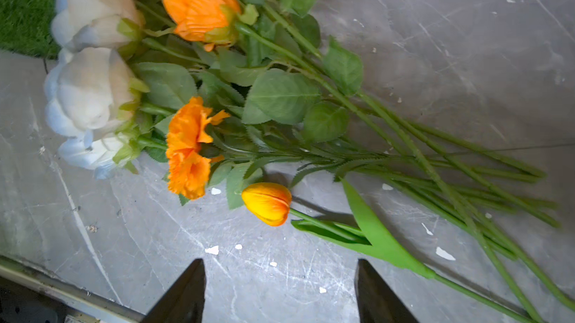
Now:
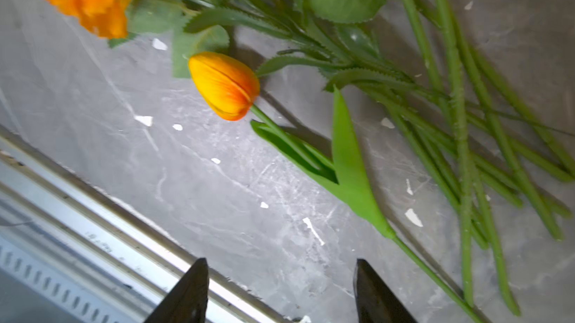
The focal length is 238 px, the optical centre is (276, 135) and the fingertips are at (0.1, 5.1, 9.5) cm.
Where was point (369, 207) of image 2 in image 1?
[405, 257]
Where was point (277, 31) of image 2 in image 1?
[294, 158]
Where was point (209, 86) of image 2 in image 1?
[259, 206]
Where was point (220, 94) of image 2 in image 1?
[268, 208]
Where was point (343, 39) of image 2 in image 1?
[332, 147]
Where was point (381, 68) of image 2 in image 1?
[363, 155]
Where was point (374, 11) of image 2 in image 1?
[344, 127]
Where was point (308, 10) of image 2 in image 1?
[308, 141]
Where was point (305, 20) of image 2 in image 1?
[308, 146]
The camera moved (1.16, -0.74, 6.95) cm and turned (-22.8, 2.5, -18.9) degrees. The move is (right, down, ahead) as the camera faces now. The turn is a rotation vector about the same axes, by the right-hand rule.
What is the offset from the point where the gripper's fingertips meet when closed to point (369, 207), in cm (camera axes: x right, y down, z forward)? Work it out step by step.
Same point in image 1: (405, 257)
Lens distortion: small, but non-square pixels can throw off triangulation
Depth ≈ 15.3 cm
Right of the camera ≈ 5.9 cm
Down from the camera ≈ 4.3 cm
Offset = (right, down, depth) - fingertips = (5.9, 4.3, 15.3) - (0.1, 5.1, 9.5) = (5.8, -0.8, 5.8) cm
Would closing now pinch that exact spot? no
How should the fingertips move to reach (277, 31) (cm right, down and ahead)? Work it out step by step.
Same point in image 1: (294, 158)
Lens distortion: small, but non-square pixels can throw off triangulation
Depth ≈ 14.0 cm
Right of the camera ≈ 0.1 cm
Down from the camera ≈ -5.7 cm
Offset = (right, down, depth) - fingertips = (0.1, -5.7, 14.0) - (0.1, 5.1, 9.5) = (0.0, -10.8, 4.5) cm
Would closing now pinch that exact spot? no
